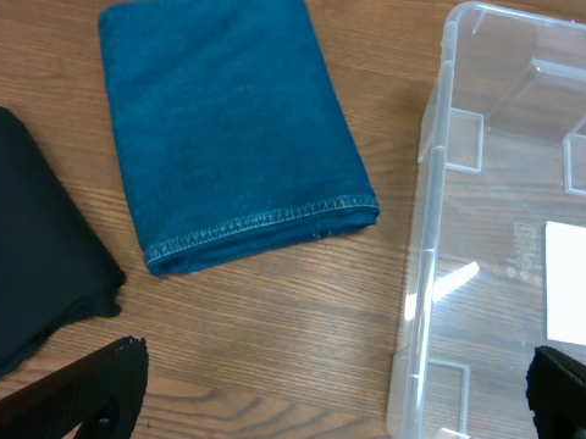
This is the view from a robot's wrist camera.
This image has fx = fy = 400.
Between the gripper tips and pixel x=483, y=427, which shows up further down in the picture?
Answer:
In the picture, pixel x=483, y=427 appears further down.
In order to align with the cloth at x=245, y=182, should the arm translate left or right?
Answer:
Left, as far as I can tell.
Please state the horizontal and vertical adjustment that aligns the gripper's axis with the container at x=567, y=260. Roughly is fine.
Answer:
Move the gripper 24 cm to the right and 15 cm down.
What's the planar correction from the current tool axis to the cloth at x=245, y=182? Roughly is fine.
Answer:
The sideways and vertical offset from the gripper's axis to the cloth at x=245, y=182 is 8 cm to the left and 5 cm down.
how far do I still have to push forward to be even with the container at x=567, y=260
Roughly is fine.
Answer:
Approx. 28 cm.
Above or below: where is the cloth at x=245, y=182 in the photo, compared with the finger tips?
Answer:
The cloth at x=245, y=182 appears above the finger tips in the photo.
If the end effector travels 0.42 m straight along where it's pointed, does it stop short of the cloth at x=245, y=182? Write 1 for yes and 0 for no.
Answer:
0
